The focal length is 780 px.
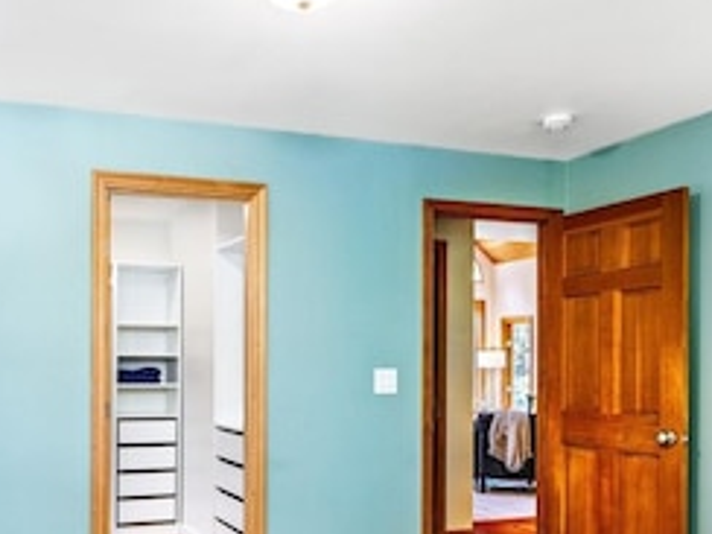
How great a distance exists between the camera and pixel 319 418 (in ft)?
12.6

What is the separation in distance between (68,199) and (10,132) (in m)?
0.37

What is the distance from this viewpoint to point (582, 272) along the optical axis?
4463 millimetres

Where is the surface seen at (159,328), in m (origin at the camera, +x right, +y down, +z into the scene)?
(-1.52, 0.47, 5.75)

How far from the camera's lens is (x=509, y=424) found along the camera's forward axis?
322 inches

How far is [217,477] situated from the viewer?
4.90 meters

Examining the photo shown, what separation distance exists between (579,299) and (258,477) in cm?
197

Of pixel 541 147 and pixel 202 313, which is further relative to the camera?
pixel 202 313

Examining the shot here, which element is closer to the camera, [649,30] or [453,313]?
[649,30]

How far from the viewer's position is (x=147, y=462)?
544 centimetres

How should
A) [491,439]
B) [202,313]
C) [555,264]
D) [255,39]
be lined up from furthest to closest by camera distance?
[491,439], [202,313], [555,264], [255,39]

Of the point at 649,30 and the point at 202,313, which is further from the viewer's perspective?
the point at 202,313

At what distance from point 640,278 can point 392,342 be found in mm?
1178

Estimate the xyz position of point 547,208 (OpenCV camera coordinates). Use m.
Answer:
(0.98, -0.27, 4.72)

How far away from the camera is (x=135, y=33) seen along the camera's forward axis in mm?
2727

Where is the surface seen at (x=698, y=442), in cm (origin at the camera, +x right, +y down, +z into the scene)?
(154, 86, 398)

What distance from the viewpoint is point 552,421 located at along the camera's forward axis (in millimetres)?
4483

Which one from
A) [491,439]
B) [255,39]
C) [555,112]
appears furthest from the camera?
[491,439]

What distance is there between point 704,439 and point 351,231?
1898 mm

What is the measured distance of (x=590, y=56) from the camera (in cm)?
329

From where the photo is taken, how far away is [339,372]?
392cm

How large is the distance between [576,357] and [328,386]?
138cm

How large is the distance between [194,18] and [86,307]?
4.44ft
